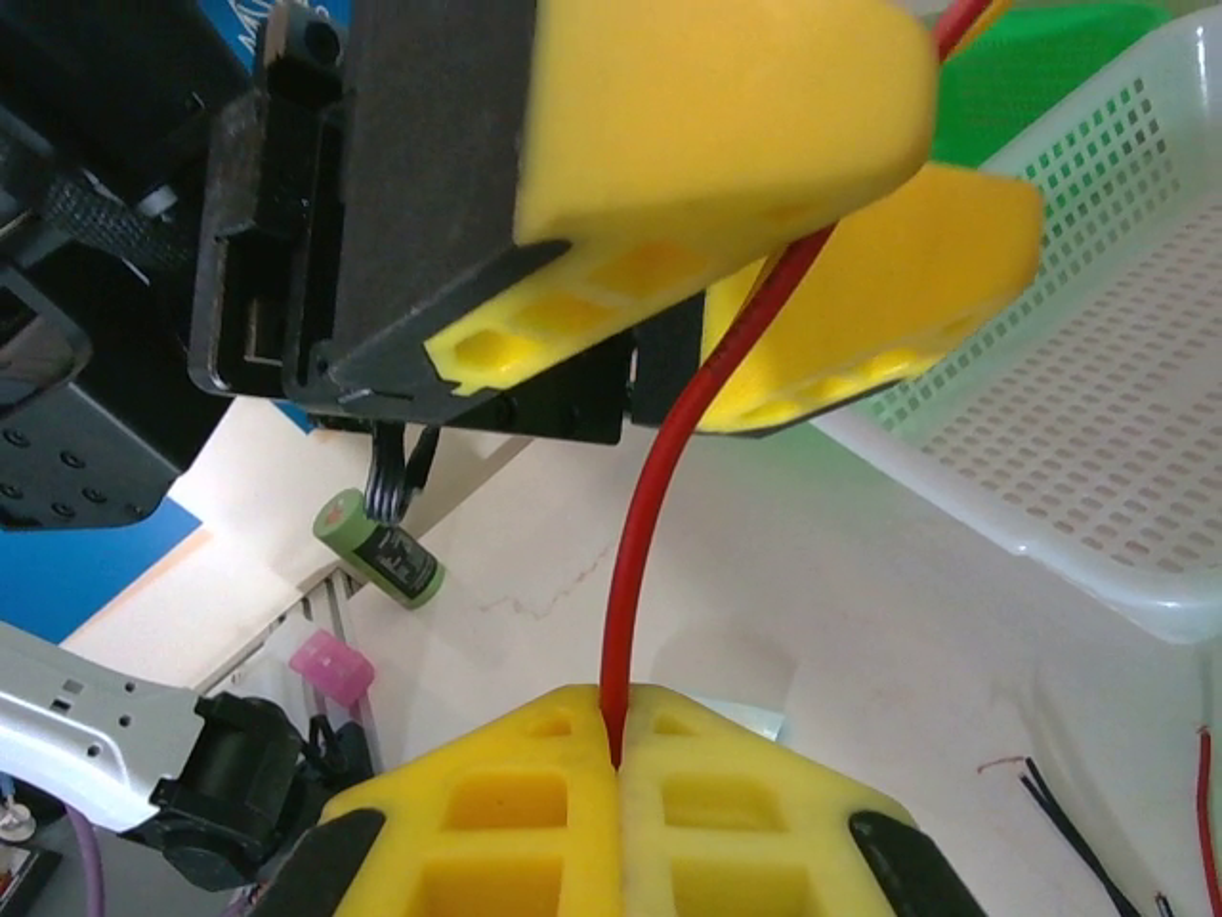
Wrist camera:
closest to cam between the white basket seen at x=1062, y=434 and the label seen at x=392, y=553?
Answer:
white basket
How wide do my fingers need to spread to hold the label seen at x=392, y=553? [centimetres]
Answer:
3.8
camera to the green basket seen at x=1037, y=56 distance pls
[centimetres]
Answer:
56.0
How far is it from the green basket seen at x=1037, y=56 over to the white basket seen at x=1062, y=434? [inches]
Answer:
13.1
